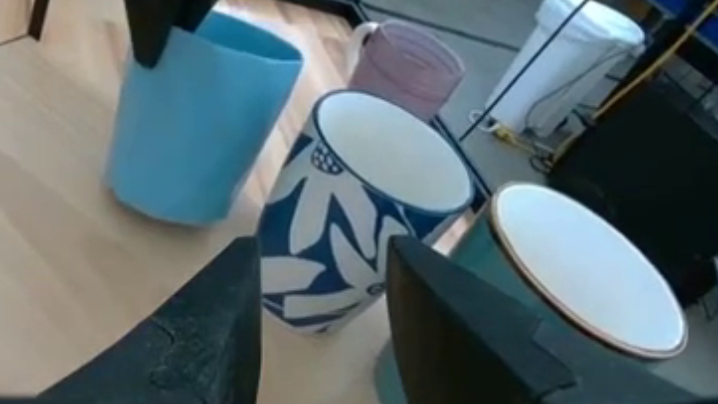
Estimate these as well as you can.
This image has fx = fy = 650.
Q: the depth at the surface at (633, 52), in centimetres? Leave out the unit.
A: 328.2
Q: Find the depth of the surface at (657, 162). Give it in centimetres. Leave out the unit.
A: 254.6
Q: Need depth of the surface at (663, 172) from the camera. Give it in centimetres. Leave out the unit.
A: 251.8
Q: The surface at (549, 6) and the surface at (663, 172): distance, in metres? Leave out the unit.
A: 0.950
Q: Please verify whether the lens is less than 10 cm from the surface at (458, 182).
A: no
